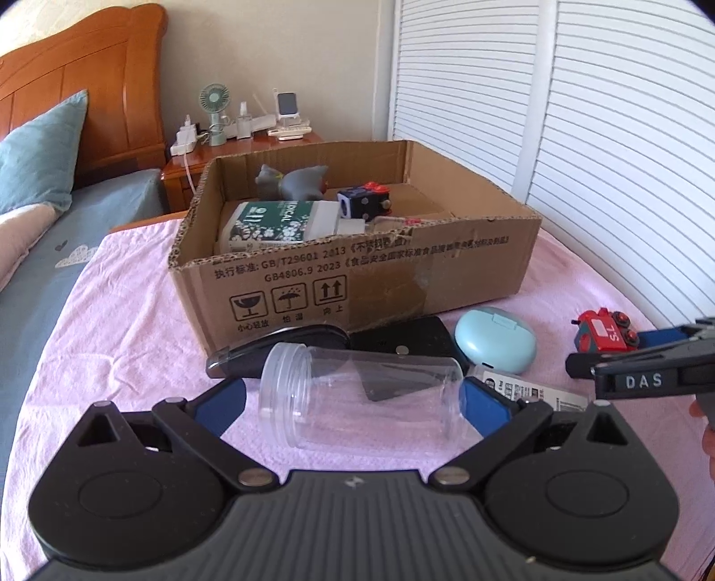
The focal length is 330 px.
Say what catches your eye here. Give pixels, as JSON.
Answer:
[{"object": "clear plastic jar", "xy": [361, 393]}]

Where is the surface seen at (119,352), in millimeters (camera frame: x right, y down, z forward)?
(-176, 39, 203)

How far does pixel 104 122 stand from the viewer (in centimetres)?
70.4

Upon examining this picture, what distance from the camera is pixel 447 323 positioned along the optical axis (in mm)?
237

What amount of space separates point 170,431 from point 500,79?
0.843 meters

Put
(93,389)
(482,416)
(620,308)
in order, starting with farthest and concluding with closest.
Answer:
(620,308) > (93,389) > (482,416)

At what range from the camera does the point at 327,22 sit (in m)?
0.895

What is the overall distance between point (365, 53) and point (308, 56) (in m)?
0.222

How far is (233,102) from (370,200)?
1.013m

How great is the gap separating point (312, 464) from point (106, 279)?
0.908 feet

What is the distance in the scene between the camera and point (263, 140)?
926mm

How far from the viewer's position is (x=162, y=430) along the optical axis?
77mm

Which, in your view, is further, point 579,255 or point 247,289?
point 579,255

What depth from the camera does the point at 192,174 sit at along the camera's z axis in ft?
2.482

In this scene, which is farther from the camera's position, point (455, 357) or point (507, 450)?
point (455, 357)

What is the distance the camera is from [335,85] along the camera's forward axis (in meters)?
1.072

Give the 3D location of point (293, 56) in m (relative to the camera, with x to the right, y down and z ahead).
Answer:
(-0.216, -0.879, 0.950)

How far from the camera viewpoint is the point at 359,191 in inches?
12.29
